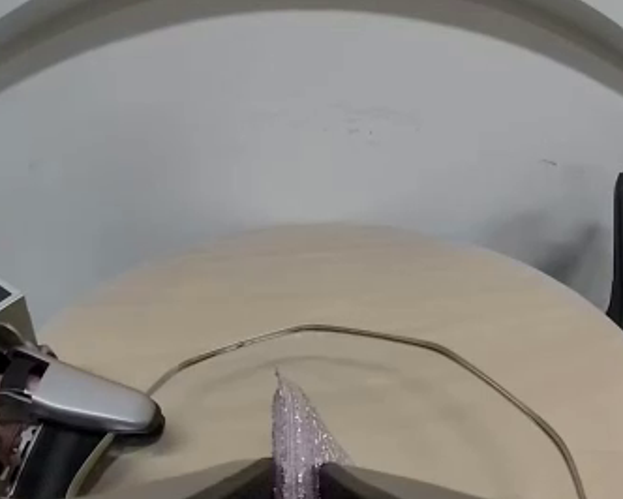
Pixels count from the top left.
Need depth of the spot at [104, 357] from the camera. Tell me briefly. Somewhere near 30.1 cm.
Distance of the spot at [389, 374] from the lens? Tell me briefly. The camera is 27.8 cm from the spot at [389, 374].
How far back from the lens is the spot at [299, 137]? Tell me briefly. Looks like 78.0 cm.
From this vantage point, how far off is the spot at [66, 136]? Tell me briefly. Estimated at 70.0 cm.
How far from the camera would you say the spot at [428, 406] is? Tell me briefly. Around 23.5 cm.
